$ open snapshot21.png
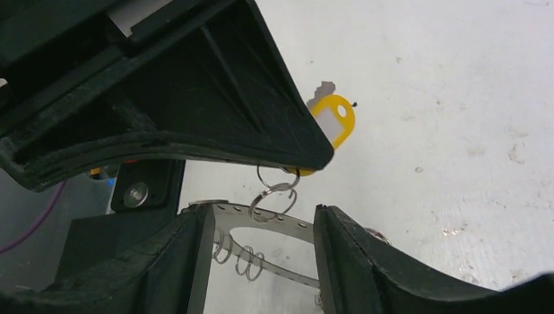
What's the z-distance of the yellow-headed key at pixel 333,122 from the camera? 18.3 cm.
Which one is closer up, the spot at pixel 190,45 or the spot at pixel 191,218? The spot at pixel 191,218.
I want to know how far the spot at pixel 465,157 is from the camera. 33.7 cm.
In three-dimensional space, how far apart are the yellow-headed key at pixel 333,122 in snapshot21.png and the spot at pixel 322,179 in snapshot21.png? 18.9 cm.
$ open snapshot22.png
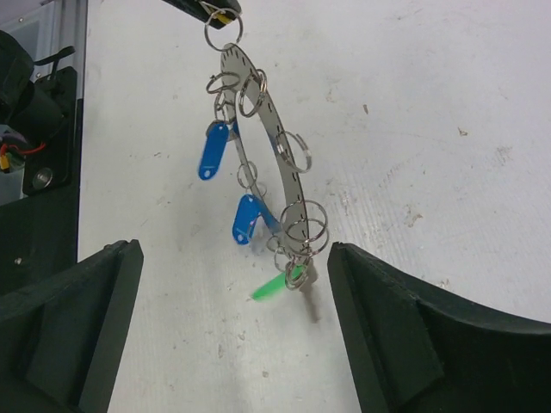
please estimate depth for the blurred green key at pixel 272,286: 34.2 cm.
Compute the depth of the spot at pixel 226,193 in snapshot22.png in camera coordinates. 39.1 cm.
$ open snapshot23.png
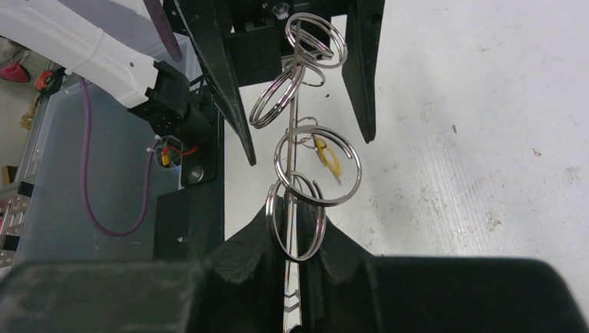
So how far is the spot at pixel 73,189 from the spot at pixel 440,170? 70.4 cm.
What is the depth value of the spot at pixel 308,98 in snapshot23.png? 53.0 cm.
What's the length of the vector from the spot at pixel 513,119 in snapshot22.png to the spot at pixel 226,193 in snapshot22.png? 27.6 cm.
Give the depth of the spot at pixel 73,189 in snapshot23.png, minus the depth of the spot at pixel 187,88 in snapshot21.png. 54.8 cm.
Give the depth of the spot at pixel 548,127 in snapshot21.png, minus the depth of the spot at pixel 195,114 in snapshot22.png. -11.2 cm.
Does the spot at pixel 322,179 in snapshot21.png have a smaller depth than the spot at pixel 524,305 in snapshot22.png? No.
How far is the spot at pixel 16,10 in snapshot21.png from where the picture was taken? 11.0 cm.
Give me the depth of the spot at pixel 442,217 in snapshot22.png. 33.5 cm.
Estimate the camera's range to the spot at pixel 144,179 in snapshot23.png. 61.5 cm.
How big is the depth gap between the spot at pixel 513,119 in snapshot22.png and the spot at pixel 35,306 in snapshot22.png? 28.0 cm.
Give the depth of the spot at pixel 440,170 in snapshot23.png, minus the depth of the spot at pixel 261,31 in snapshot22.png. -6.3 cm.
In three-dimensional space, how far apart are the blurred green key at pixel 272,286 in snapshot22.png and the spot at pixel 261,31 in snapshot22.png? 32.0 cm.
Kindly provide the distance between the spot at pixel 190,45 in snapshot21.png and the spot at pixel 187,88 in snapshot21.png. 1.6 cm.
